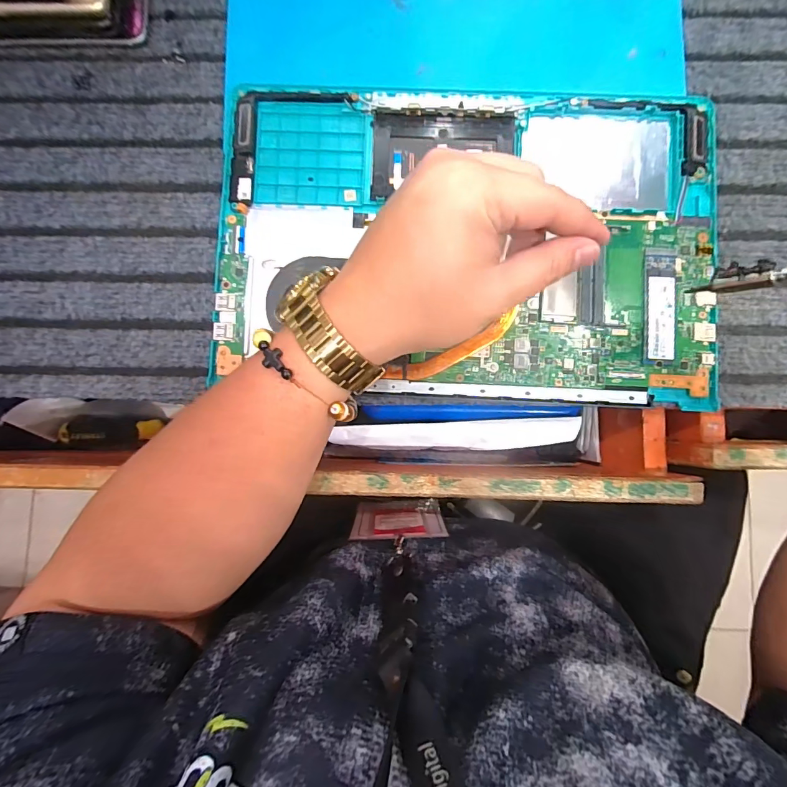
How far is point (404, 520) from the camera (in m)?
0.436
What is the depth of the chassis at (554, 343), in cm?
29.7
